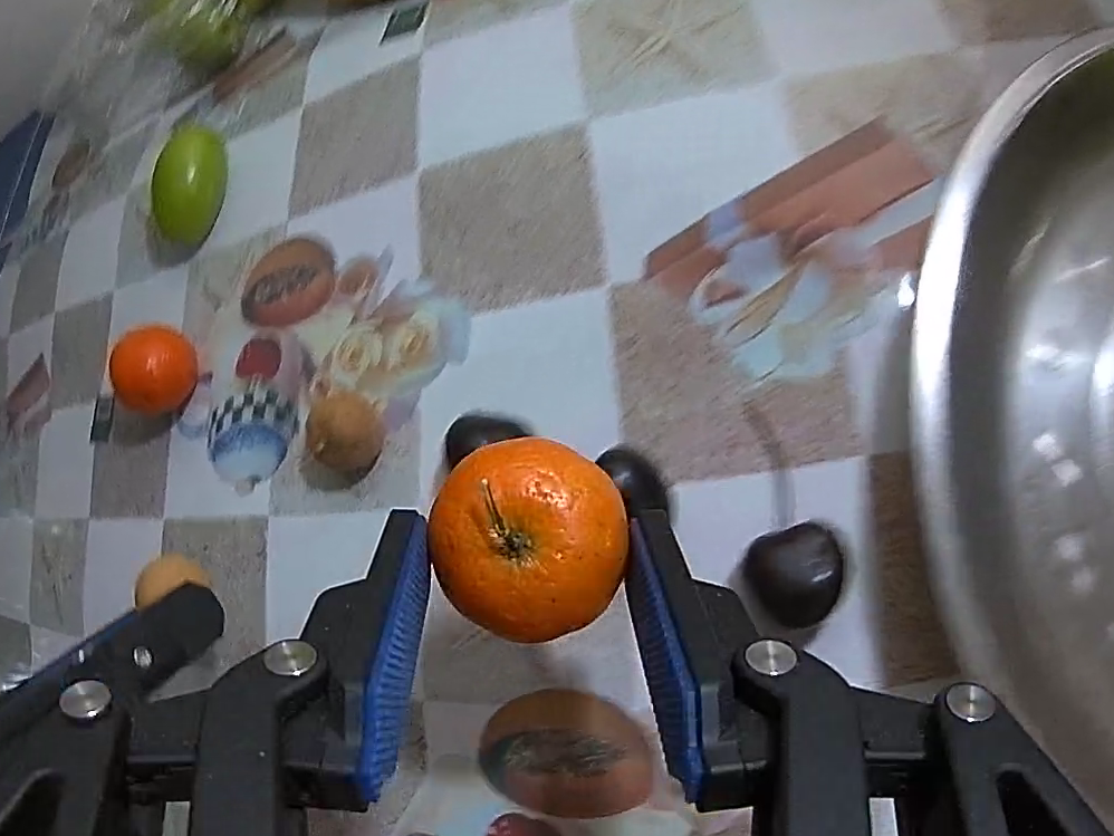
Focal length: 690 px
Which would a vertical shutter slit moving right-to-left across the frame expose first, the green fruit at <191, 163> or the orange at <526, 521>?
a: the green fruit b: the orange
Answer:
b
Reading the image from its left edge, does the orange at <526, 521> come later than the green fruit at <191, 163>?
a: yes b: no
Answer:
a
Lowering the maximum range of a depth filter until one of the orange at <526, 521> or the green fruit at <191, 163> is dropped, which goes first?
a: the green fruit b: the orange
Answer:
a
